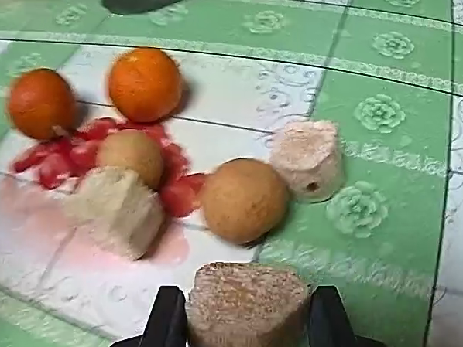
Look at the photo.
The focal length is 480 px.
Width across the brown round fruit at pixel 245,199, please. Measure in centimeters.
3 centimeters.
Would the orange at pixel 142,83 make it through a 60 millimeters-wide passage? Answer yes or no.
Yes.
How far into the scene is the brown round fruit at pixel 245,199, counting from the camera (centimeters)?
14 centimeters.
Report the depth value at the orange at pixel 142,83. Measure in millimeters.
185 millimeters.
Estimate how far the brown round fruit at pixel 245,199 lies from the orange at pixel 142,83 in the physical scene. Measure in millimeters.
73 millimeters.
